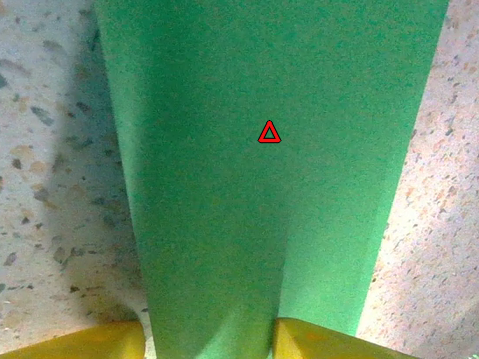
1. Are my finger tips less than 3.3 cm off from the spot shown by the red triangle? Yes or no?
no
